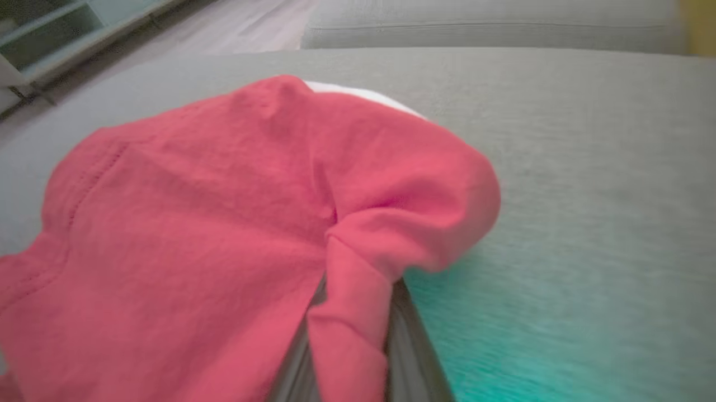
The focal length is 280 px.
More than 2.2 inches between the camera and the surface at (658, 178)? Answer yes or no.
Yes.
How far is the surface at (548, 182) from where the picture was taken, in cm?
11.7
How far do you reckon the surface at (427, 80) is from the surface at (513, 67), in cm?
5.6
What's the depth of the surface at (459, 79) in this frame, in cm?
18.3
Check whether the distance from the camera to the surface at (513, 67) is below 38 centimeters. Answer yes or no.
Yes.
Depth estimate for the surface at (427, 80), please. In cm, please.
19.0
